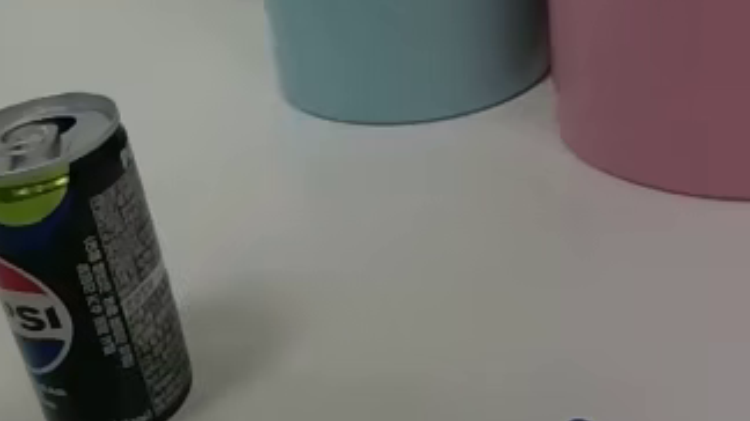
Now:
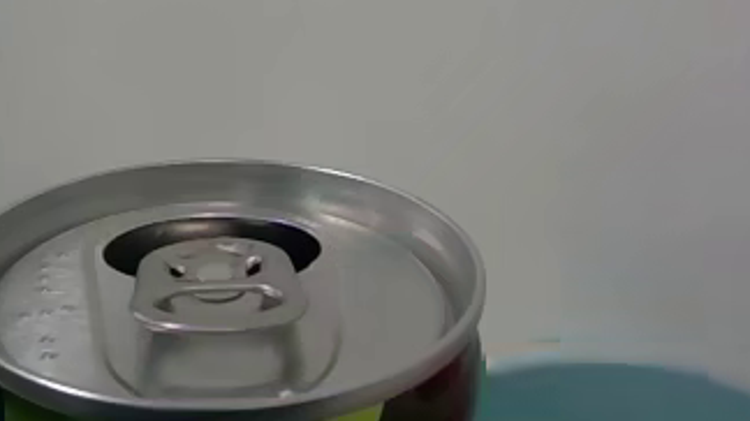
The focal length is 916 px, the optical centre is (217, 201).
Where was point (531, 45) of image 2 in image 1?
out of view
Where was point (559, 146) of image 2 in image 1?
out of view
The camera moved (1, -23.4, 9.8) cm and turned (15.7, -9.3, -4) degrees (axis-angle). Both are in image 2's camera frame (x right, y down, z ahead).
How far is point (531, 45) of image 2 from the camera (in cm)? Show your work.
Match in image 1: out of view, so can't triangulate
Depth ≈ 41.6 cm
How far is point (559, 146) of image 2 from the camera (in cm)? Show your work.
Match in image 1: out of view, so can't triangulate
Depth ≈ 41.8 cm
